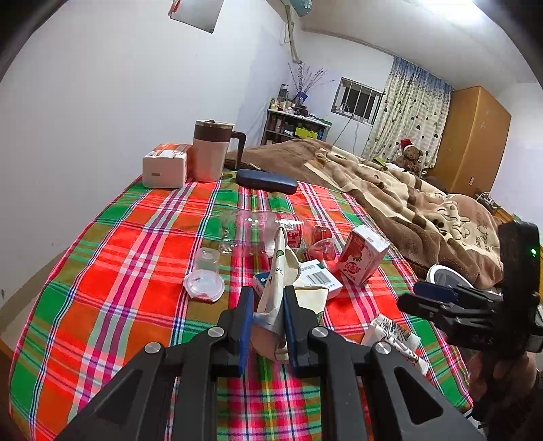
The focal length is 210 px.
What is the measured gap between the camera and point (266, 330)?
0.336ft

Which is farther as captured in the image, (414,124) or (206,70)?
(414,124)

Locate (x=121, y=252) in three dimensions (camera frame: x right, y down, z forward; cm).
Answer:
(-18.9, 1.8, 21.9)

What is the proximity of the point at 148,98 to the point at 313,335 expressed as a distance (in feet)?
3.78

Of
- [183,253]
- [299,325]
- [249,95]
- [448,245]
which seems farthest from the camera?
[249,95]

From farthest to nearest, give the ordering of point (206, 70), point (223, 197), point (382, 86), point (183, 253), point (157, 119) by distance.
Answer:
point (382, 86)
point (206, 70)
point (157, 119)
point (223, 197)
point (183, 253)

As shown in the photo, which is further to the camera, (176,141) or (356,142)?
(356,142)

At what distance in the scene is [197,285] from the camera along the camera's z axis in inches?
8.35

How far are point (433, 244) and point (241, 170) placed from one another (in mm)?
684

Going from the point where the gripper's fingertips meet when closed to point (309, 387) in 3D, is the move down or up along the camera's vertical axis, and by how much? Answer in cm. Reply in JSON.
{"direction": "down", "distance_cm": 9.9}

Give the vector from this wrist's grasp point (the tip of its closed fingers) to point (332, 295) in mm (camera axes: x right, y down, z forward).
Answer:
(76, 35, 106)

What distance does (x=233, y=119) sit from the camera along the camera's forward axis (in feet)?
5.13

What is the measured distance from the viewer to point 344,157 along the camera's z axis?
138.5 cm

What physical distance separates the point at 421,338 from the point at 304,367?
0.875 feet

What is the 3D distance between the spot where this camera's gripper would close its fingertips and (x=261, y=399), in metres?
0.10

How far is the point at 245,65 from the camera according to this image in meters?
1.29

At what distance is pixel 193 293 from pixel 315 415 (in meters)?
0.17

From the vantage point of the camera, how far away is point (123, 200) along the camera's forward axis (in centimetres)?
30.8

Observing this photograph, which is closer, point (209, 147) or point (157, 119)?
point (209, 147)

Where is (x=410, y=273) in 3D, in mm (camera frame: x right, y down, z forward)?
(266, 68, 327)

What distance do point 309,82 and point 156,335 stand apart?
2929 mm

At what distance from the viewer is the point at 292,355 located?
2.74 inches

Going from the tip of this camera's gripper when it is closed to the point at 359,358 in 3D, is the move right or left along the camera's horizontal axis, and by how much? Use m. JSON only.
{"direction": "right", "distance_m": 0.034}

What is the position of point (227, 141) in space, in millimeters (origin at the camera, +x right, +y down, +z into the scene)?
(-91, -212, 418)

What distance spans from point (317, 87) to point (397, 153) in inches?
52.59

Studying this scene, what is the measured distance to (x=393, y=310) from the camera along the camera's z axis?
0.25 metres

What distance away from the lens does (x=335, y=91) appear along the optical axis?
6.897 ft
